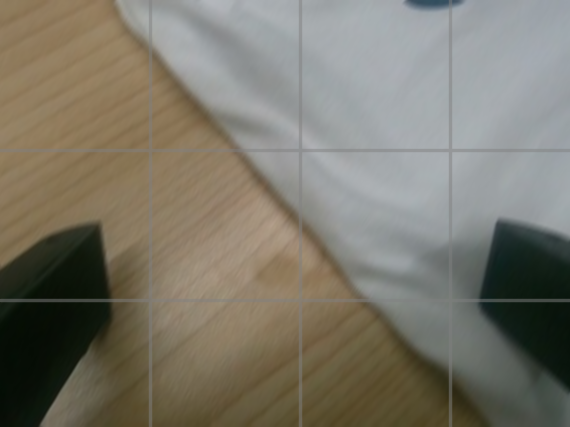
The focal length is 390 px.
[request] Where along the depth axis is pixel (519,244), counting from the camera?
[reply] About 8.0 cm.
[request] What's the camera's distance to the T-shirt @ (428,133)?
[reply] Its depth is about 11.7 cm.
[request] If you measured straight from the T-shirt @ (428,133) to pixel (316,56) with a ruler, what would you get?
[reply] Somewhere around 4.2 cm.
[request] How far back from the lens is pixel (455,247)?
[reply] It's 9.2 cm away.
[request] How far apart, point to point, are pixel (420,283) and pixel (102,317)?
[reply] roughly 7.8 cm
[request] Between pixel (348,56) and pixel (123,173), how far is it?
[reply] I get 8.0 cm.
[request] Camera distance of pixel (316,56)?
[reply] Roughly 12.4 cm.
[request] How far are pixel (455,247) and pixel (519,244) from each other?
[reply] approx 1.4 cm
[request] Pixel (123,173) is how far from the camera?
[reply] Roughly 10.9 cm from the viewpoint.
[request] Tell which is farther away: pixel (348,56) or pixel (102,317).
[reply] My answer is pixel (348,56).
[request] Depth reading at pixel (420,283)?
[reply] Looks like 9.8 cm.
